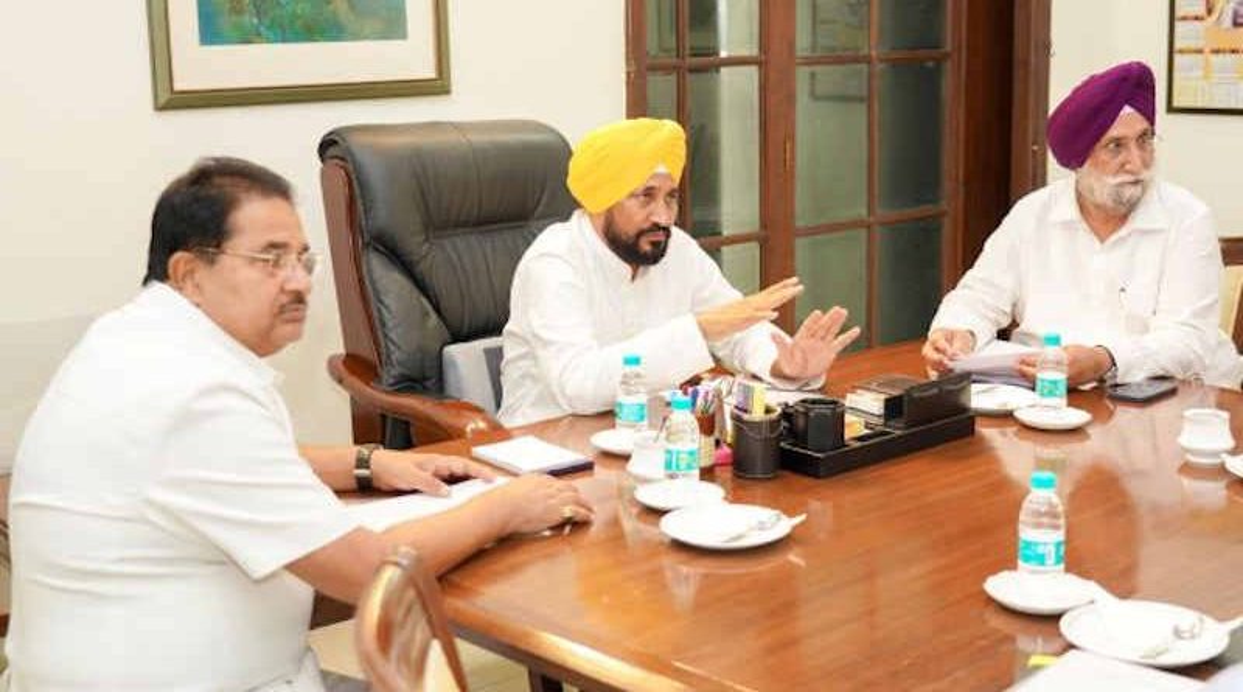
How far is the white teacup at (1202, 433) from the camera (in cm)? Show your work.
Edge pixels: (1206, 407), (1206, 465)
Actual size ~ 9.0 cm
Size in the image = 465 - 407 = 58 px
Focal length ~ 1580 px
Depth = focal length * actual size / size in the image = 1580 * 9.0 / 58 = 245.2 cm
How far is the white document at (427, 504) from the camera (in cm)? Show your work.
Edge pixels: (347, 510), (507, 479)
Actual size ~ 23.0 cm
Size in the image = sqrt((507 - 347)**2 + (510 - 479)**2) = 163 px
Depth = focal length * actual size / size in the image = 1580 * 23.0 / 163 = 222.9 cm
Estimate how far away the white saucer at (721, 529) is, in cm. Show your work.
Edge pixels: (659, 522), (799, 522)
Actual size ~ 18.6 cm
Size in the image = 799 - 659 = 140 px
Depth = focal length * actual size / size in the image = 1580 * 18.6 / 140 = 209.9 cm
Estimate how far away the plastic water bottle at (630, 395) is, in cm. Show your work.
Edge pixels: (634, 352), (629, 429)
Actual size ~ 12.7 cm
Size in the image = sqrt((634 - 629)**2 + (429 - 352)**2) = 77 px
Depth = focal length * actual size / size in the image = 1580 * 12.7 / 77 = 260.6 cm
